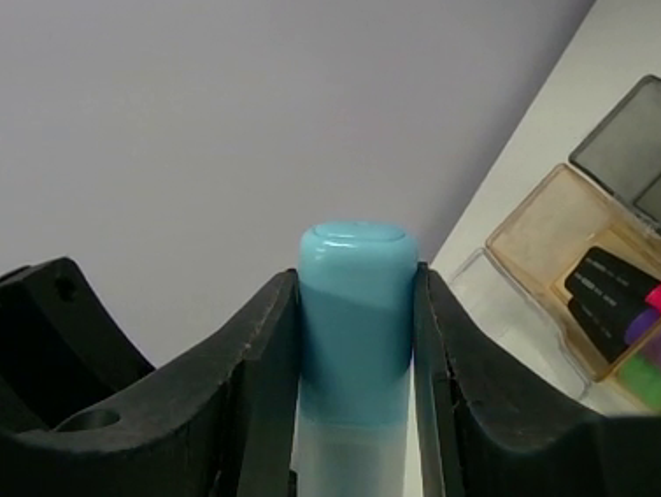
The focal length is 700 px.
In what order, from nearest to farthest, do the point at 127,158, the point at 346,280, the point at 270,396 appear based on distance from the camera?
the point at 270,396 < the point at 346,280 < the point at 127,158

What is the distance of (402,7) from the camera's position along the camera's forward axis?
1.980ft

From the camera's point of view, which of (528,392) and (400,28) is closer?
(528,392)

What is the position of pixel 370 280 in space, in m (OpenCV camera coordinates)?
(0.008, 0.006, 0.134)

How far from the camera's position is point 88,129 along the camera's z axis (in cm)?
53.1

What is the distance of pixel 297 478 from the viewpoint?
15.8 centimetres

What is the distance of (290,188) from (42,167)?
0.194 metres

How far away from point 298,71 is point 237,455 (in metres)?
0.529

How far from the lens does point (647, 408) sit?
37.1 cm

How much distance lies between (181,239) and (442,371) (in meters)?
0.501

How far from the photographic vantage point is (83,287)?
0.190 m

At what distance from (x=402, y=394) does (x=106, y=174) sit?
448 mm

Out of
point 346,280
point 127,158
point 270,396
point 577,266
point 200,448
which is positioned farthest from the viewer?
point 127,158

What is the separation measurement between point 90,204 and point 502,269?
31.3cm

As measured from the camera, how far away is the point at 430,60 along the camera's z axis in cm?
62.4

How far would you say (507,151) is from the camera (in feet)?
2.090

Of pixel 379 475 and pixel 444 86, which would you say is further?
pixel 444 86

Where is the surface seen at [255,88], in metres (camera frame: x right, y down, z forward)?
(-0.062, -0.132, 0.570)

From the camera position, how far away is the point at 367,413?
0.470 feet

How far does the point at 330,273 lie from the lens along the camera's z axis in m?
0.134

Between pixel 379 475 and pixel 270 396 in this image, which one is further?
pixel 379 475

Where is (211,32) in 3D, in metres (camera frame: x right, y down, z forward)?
(-0.094, -0.171, 0.549)

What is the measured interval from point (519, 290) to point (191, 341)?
285mm
